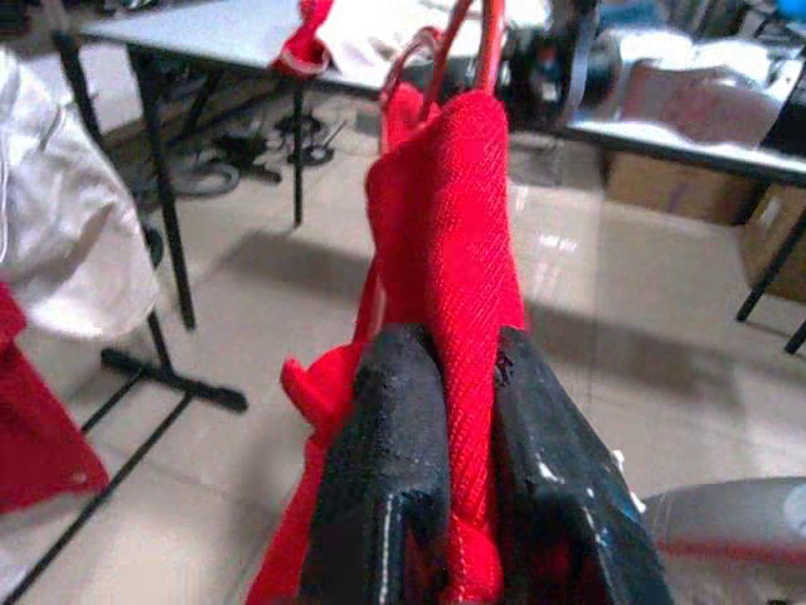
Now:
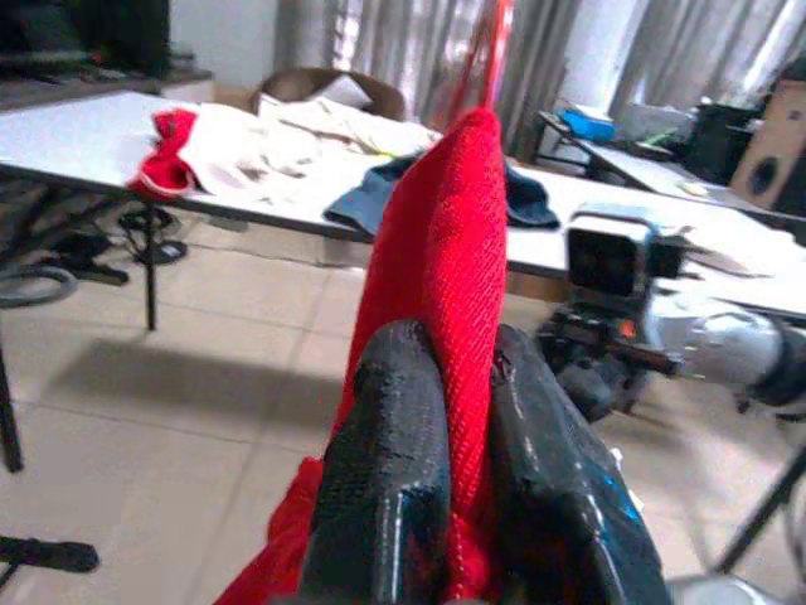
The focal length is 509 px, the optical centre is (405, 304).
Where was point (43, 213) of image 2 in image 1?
[206, 105]
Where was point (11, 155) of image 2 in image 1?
[179, 41]
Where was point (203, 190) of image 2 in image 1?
[337, 70]
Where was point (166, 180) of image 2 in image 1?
[304, 59]
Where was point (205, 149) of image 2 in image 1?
[342, 27]
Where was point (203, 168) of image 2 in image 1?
[338, 47]
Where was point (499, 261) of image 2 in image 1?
on the gripper
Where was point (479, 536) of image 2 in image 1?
on the gripper
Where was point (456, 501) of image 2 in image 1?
on the gripper
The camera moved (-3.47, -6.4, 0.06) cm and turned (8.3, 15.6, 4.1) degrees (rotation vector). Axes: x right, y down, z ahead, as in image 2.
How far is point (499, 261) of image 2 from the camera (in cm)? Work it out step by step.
Same point in image 1: it moves with the camera, so can't triangulate
Depth ≈ 8.6 cm
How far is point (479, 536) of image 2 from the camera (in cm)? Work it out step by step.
Same point in image 1: it moves with the camera, so can't triangulate
Depth ≈ 6.3 cm
